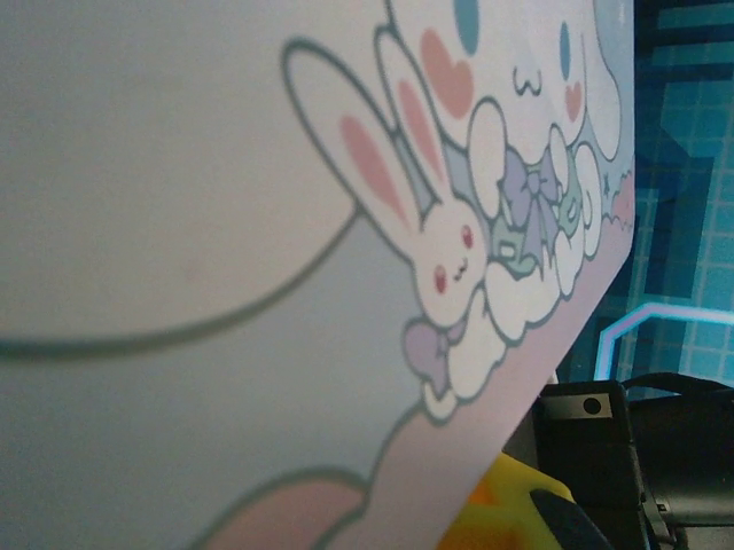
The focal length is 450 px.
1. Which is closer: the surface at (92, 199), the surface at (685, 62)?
surface at (92, 199)
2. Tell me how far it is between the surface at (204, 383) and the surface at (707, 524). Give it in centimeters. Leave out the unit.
23.9
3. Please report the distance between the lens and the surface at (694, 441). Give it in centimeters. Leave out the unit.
19.1
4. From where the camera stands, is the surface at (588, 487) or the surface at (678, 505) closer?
surface at (588, 487)
